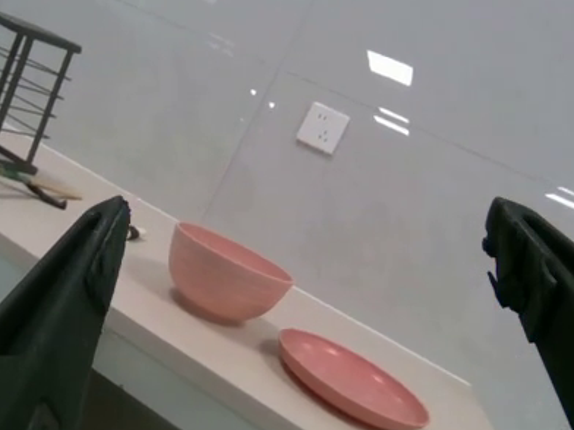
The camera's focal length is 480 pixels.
Operator: Could you estimate how far pixel (289,265) is from the camera? Reply in plain English.
Robot: The camera is 97.8 cm from pixel (289,265).
Operator: Pixel (289,265) to the bowl seen at (230,271), how far? Reply in plain English.
Robot: roughly 52.0 cm
Operator: At what distance from the camera does the bowl seen at (230,271) appear? Reply in plain English.
Robot: That's 46.4 cm.
Operator: Which has the larger distance to the camera, pixel (532,290) or pixel (179,10)? Reply in plain English.
Robot: Pixel (179,10) is further.
